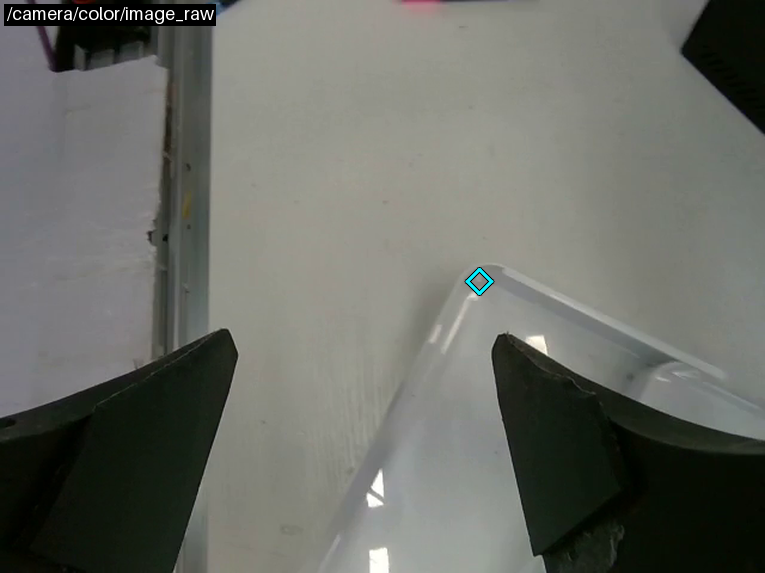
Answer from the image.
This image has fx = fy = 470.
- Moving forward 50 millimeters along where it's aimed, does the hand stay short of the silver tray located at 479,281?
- Yes.
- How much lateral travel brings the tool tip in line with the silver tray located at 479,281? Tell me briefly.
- Probably 61 millimeters to the right.
